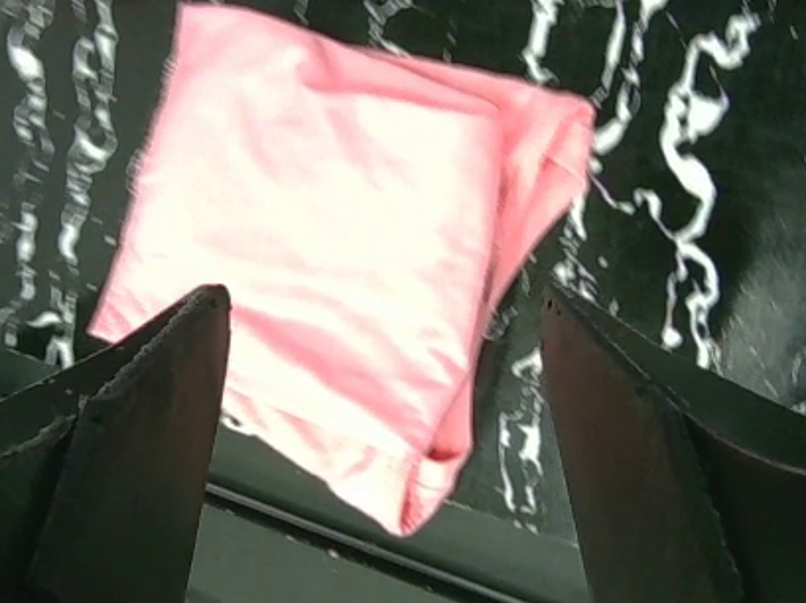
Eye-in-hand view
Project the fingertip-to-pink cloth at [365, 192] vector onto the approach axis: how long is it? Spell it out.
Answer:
fifteen centimetres
